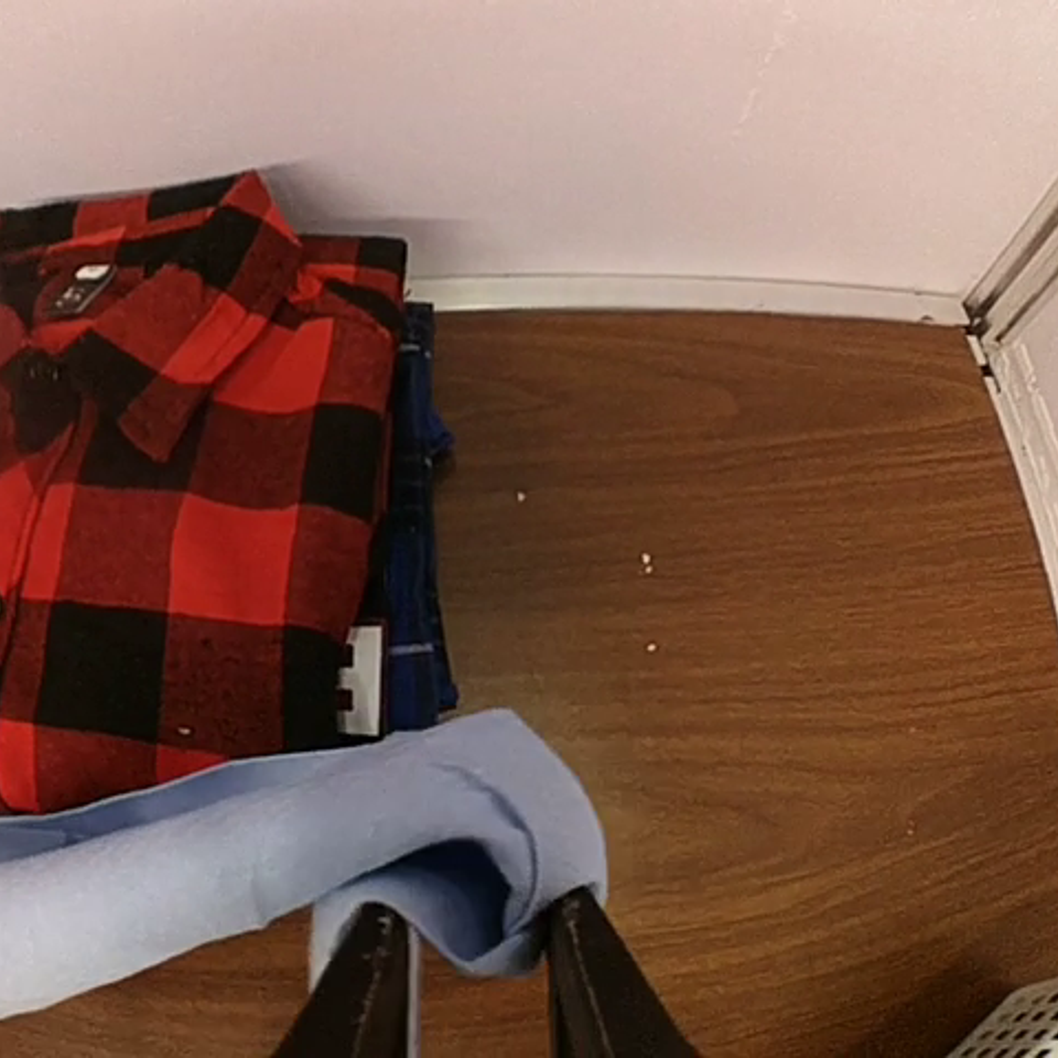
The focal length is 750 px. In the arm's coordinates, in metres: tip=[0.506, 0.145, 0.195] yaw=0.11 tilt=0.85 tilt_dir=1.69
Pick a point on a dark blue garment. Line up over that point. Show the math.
Dark blue garment: pixel (415, 598)
Spot straight below the gripper: (483, 879)
Gap right in the image ~ -0.022 m
Gap up in the image ~ 0.098 m
Image right, in the arm's axes = (cos(yaw), sin(yaw)) = (cos(0.11), sin(0.11)) = (0.994, 0.110)
Image up, in the arm's axes = (-sin(yaw), cos(yaw)) = (-0.110, 0.994)
Move = gap right * image right + gap up * image up = -0.022 * (0.994, 0.110) + 0.098 * (-0.110, 0.994) = (-0.033, 0.095) m
Goal = tip + move = (0.506, 0.145) + (-0.033, 0.095) = (0.473, 0.240) m
Distance to move = sqrt((-0.033)**2 + 0.095**2) = 0.101 m
Lined up before the move (within 0.02 m)? 0.101 >= 0.02, so no
